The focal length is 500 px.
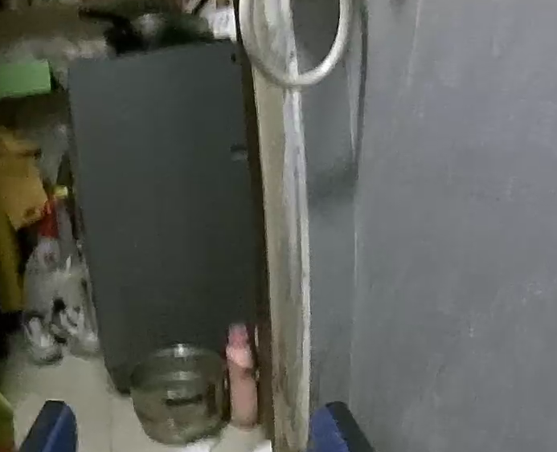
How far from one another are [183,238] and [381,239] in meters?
0.54

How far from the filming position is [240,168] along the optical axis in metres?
1.19

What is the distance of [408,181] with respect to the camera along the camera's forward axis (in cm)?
68.8

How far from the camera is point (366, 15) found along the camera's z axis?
2.356 ft

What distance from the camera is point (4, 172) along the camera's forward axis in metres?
1.50

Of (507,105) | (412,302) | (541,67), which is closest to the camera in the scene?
(541,67)

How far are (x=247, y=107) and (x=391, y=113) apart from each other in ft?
0.98

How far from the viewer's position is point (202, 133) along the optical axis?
45.00 inches

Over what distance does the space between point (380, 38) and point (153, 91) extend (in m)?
0.58

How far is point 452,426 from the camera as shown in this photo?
61.2 cm

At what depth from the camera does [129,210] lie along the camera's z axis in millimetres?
1100

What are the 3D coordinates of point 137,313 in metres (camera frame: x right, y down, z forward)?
(-0.339, 0.210, 1.143)

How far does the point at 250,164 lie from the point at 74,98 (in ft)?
1.44

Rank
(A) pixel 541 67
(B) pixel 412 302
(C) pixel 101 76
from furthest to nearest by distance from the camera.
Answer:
(C) pixel 101 76 > (B) pixel 412 302 > (A) pixel 541 67

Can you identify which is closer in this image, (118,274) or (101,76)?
(101,76)

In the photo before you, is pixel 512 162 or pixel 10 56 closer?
pixel 512 162

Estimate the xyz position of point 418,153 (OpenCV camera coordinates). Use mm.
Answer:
(193, -100, 656)

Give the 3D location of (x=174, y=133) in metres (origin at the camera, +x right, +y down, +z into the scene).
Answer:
(-0.236, -0.217, 1.116)

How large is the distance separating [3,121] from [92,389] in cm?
111.9

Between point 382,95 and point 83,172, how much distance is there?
0.68 meters

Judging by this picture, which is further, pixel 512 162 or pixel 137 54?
pixel 137 54

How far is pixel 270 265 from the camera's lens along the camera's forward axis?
0.89m

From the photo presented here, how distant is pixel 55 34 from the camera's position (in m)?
1.77
